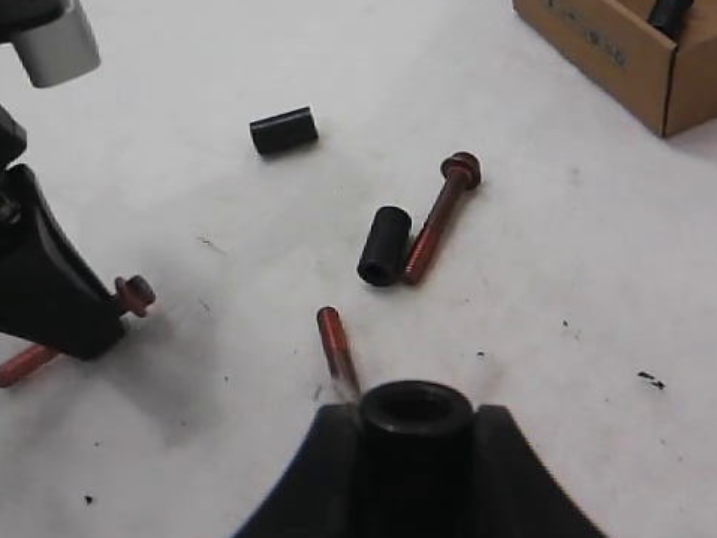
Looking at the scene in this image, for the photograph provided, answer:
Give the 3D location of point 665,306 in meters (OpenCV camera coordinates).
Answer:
(0.123, 0.015, 0.286)

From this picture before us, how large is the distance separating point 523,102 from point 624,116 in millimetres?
54

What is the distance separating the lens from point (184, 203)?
385mm

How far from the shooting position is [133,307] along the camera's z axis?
322 millimetres

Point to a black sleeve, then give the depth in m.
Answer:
(413, 511), 0.105 m

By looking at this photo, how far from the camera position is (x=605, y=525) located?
0.24 meters

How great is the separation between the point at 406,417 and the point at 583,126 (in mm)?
292

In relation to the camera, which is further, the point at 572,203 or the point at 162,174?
the point at 162,174

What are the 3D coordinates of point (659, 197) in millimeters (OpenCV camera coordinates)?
(137, -33, 325)

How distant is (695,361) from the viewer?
268 millimetres

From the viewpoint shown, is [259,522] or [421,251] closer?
[259,522]

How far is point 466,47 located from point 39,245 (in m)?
0.27

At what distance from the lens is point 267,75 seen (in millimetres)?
451

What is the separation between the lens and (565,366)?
0.28m

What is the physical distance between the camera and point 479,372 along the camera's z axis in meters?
0.28

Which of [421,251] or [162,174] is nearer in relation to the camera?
[421,251]

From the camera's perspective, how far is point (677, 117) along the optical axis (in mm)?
339

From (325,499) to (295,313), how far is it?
0.23 meters
